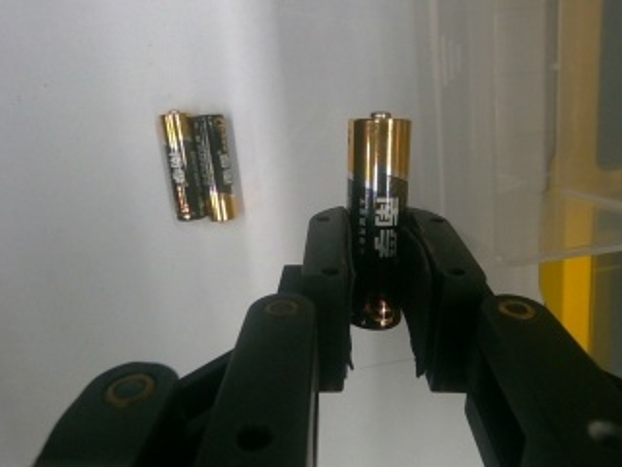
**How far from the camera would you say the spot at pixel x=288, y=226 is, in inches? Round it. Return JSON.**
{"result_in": 9}

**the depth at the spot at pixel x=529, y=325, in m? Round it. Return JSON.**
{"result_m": 0.06}

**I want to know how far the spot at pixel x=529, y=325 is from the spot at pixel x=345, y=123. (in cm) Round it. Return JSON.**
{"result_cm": 16}

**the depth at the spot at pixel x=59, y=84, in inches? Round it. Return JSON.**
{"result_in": 8}

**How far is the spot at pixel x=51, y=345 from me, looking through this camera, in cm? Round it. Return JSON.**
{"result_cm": 23}

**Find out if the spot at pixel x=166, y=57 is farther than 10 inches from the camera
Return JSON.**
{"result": false}

